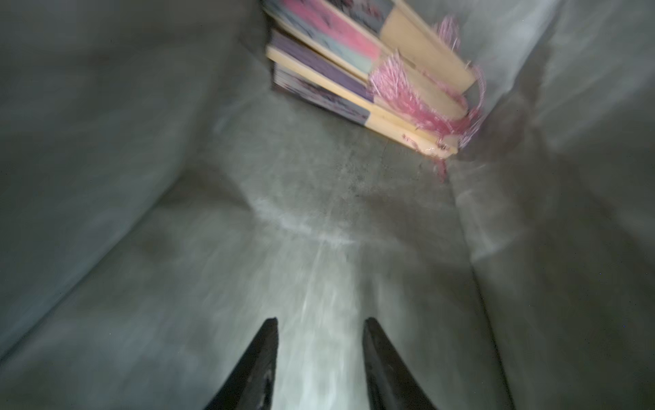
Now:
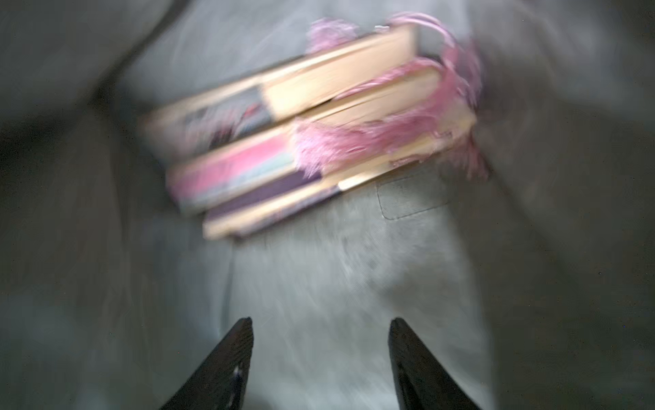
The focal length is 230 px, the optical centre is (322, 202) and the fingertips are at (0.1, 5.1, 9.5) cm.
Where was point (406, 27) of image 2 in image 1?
[473, 75]
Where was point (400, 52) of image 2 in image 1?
[460, 85]
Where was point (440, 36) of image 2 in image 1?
[479, 98]
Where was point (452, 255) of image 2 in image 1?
[408, 208]
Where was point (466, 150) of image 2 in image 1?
[439, 164]
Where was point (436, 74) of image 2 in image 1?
[463, 113]
